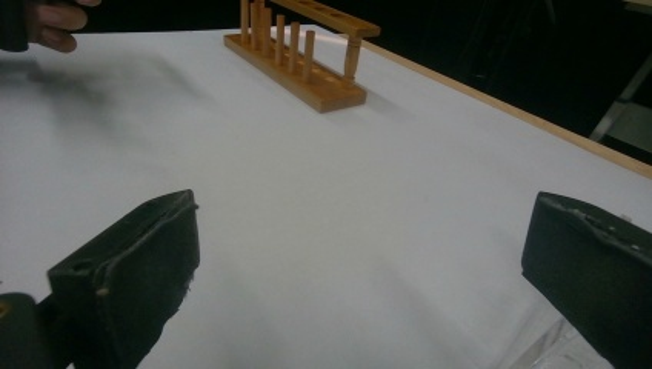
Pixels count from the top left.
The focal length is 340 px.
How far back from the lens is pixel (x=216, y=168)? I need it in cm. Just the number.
26.0
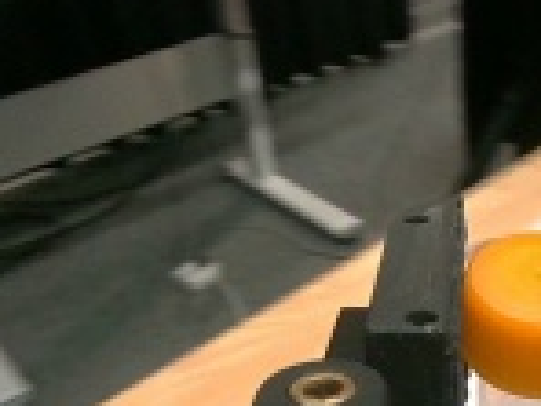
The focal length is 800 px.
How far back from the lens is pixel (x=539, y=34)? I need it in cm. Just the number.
153.2
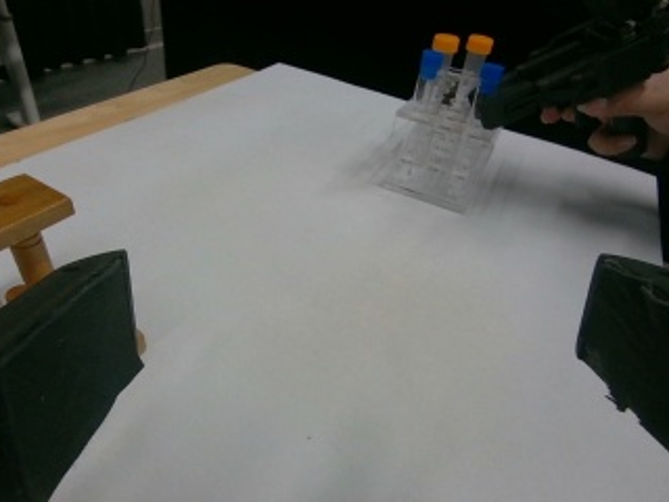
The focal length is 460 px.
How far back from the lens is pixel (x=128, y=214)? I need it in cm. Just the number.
33.5
